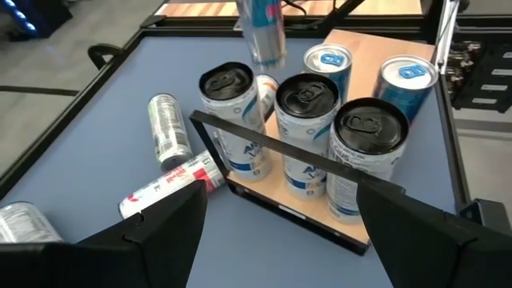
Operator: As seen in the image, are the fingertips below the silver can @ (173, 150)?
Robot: Yes.
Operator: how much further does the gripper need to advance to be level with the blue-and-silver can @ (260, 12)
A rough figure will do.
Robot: About 22 cm.
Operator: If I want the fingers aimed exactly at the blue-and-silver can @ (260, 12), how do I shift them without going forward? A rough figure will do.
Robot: Left: 1 cm, then up: 10 cm.
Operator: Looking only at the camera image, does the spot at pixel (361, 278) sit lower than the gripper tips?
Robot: Yes.
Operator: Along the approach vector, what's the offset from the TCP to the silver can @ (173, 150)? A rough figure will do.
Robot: About 28 cm.
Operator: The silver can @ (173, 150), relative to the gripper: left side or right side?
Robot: Left.
